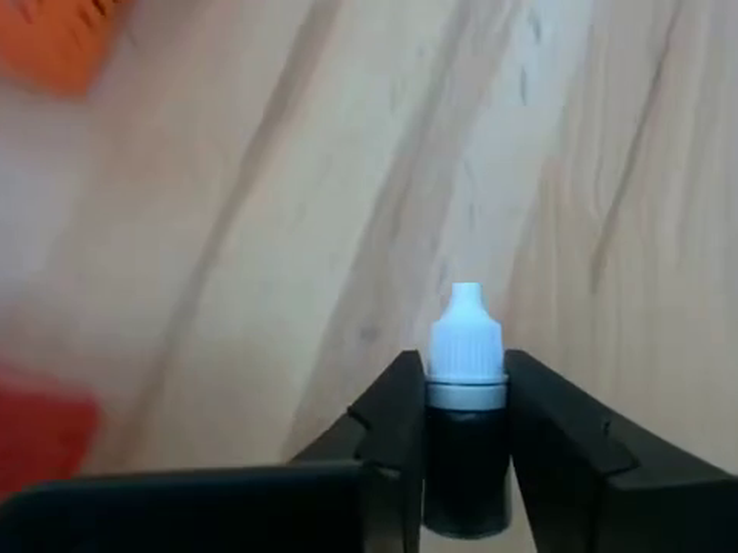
Measured from the camera, the closer of the small white-capped dark bottle located at (465, 383) and the spot at pixel (286, 266) is the small white-capped dark bottle located at (465, 383).
The real-world distance between the spot at pixel (205, 443) and the small white-capped dark bottle located at (465, 383) is approximately 9.4 cm.
The camera sees the spot at pixel (145, 120) at a depth of 17.6 cm.
